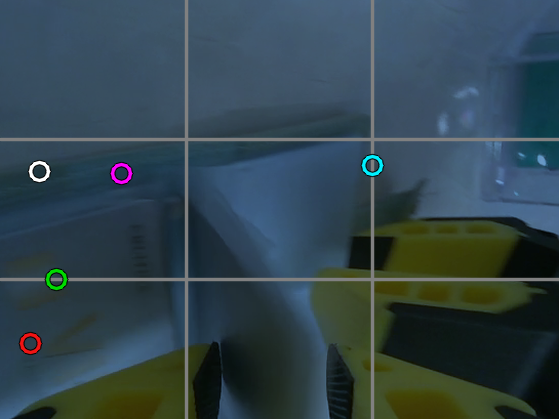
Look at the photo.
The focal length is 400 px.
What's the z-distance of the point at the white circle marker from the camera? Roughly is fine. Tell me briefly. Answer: The camera is 0.08 meters from the point at the white circle marker.
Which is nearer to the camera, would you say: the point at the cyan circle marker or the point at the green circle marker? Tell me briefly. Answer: The point at the green circle marker is closest.
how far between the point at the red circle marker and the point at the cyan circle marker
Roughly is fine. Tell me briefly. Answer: approx 0.13 meters
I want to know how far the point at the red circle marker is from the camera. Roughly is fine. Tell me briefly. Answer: 0.08 meters from the camera.
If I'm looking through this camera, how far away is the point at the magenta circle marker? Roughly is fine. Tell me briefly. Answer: That's 0.09 meters.
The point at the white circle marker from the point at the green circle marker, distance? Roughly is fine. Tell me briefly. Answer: 0.02 meters
